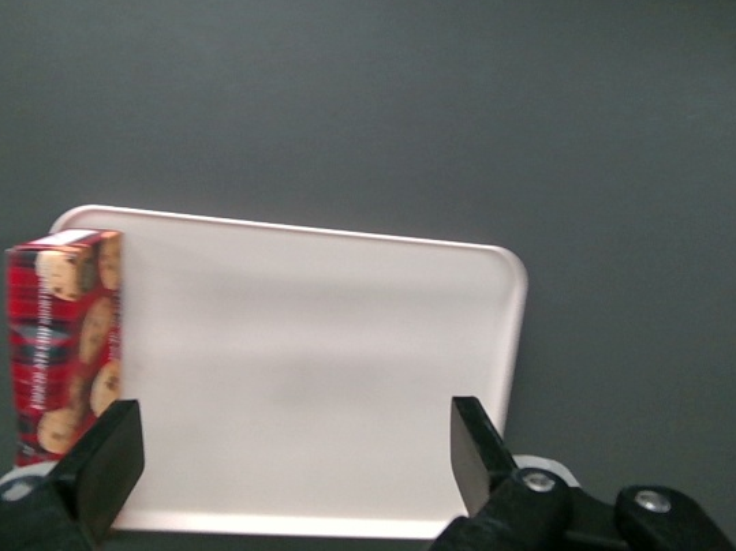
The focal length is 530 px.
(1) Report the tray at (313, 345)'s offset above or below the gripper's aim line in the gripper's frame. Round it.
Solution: 3 in down
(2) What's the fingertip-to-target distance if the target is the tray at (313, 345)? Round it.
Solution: about 10 in
